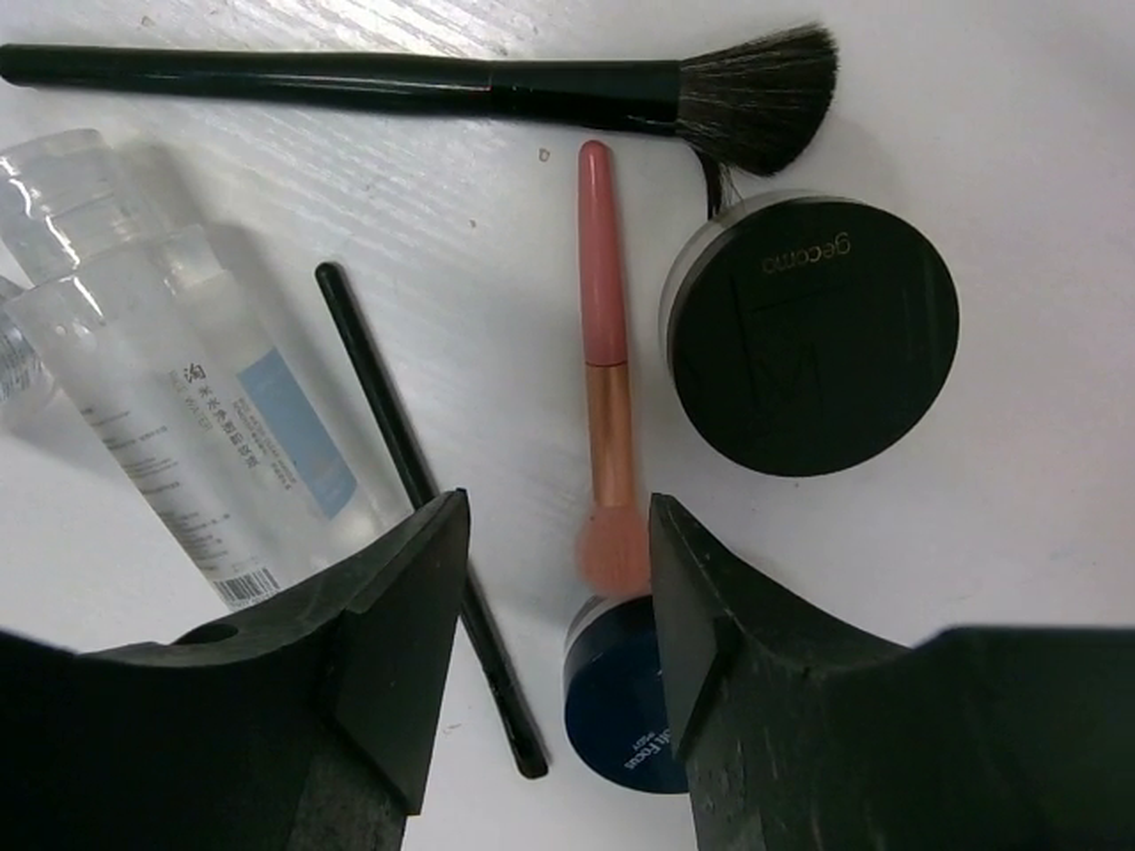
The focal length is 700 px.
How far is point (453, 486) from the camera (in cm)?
19.2
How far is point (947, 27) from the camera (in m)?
0.150
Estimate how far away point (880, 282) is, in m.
0.145
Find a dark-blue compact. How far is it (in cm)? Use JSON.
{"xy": [621, 710], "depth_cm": 19.3}
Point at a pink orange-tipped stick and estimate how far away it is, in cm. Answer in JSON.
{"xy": [607, 382], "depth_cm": 17.6}
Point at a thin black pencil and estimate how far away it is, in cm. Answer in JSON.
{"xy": [417, 479], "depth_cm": 18.7}
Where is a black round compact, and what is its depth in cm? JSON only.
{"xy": [813, 334], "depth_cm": 15.0}
